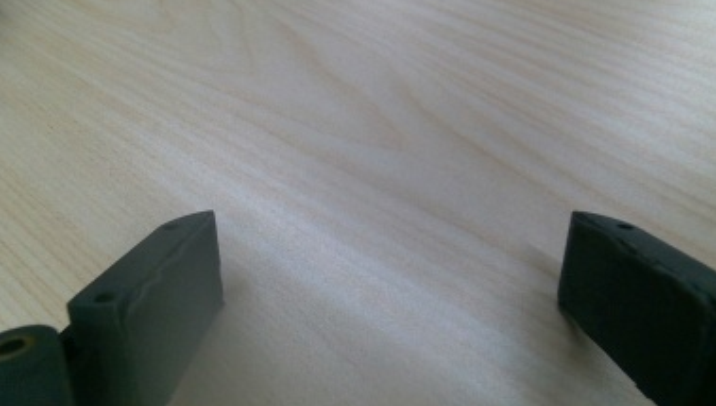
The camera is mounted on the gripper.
the spot at pixel (603, 129) camera distance = 0.127 m.
distance from camera to the spot at pixel (267, 125) = 0.127 m.
the spot at pixel (89, 286) depth value = 0.061 m.
the spot at pixel (458, 252) or the spot at pixel (57, 110) farther away = The spot at pixel (57, 110).
depth of the spot at pixel (641, 403) = 0.090 m.
the spot at pixel (388, 235) z distance from camera = 0.109 m.
